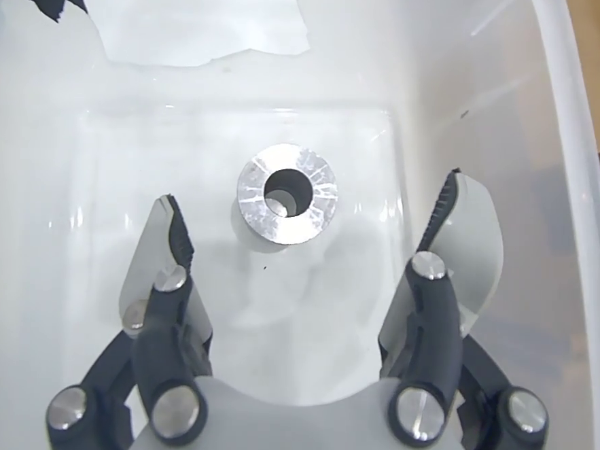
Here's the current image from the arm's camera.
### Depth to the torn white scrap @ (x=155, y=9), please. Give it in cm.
I'd say 10.6 cm.

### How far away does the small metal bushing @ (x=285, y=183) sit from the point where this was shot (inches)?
It's about 5.3 in away.

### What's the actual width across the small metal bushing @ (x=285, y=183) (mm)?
Close to 37 mm.

